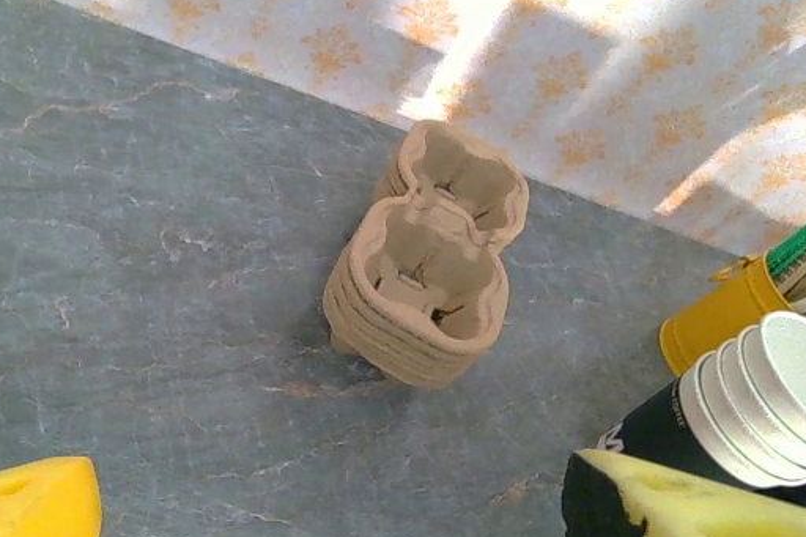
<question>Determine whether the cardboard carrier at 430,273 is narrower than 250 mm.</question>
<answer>Yes</answer>
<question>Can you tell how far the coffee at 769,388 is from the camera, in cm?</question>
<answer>33.7 cm</answer>
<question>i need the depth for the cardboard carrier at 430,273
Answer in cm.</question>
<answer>43.4 cm</answer>
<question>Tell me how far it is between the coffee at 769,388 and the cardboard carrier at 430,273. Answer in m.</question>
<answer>0.204 m</answer>
